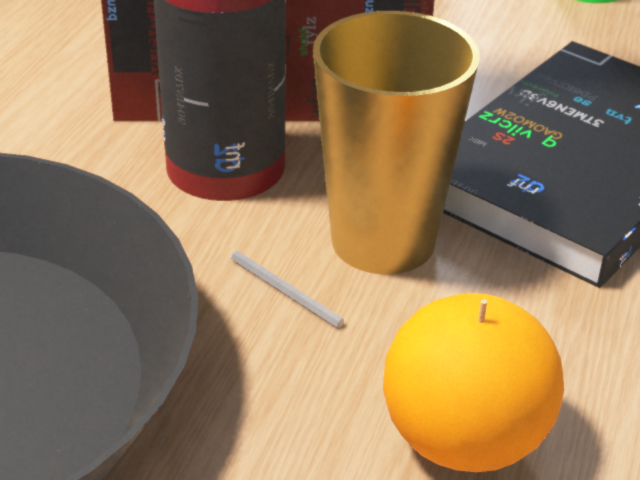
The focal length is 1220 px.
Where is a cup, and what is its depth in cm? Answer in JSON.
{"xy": [390, 132], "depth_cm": 54.0}
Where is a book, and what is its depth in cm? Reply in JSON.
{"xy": [557, 164], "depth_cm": 64.5}
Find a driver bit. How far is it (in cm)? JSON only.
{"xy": [288, 289], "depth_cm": 58.7}
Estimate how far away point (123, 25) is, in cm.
66.5
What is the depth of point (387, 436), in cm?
52.2
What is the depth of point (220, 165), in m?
0.63
